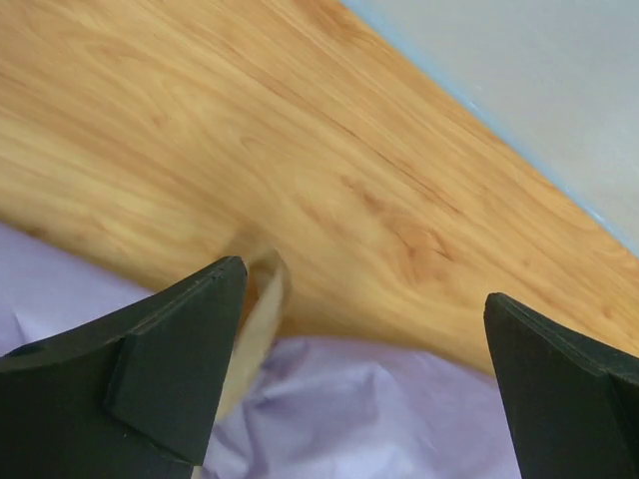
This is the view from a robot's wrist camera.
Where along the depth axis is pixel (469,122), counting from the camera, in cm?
40.5cm
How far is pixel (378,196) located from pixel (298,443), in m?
0.199m
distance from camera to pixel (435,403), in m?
0.291m
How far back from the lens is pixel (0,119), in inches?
10.5in
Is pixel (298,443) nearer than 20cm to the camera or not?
no
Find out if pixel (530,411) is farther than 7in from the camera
no
